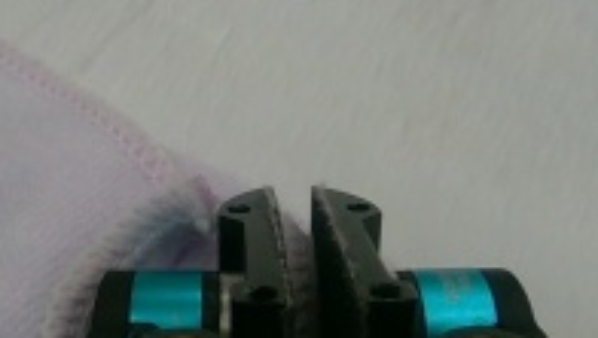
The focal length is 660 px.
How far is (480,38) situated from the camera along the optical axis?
157 mm

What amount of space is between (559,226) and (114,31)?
0.355 ft

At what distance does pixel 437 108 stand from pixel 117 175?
0.226 feet

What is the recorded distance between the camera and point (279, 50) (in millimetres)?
156

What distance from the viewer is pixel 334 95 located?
148 millimetres

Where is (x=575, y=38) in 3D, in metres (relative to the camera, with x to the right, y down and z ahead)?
(0.060, -0.029, 0.157)

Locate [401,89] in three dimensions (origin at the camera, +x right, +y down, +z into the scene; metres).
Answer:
(0.022, -0.017, 0.149)

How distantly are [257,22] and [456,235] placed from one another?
7.0cm

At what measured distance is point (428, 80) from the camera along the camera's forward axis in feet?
0.49

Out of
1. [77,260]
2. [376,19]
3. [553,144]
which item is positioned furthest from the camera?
[376,19]

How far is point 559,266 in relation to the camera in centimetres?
12.6

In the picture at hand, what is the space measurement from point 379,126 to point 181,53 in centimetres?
5.0

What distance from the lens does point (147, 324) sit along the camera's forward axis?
0.261 feet

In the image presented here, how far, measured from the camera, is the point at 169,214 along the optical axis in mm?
115

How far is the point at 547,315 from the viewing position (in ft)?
0.40

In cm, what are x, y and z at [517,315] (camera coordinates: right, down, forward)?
(2.6, 1.8, 8.2)

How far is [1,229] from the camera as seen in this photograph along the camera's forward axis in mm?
116

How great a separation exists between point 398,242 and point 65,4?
103 mm

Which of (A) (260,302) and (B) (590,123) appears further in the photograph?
(B) (590,123)

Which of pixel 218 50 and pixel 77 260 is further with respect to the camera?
pixel 218 50

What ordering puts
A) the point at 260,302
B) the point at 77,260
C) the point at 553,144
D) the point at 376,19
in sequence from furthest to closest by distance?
1. the point at 376,19
2. the point at 553,144
3. the point at 77,260
4. the point at 260,302

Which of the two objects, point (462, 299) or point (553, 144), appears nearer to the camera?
point (462, 299)

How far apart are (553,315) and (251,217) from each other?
0.06 metres
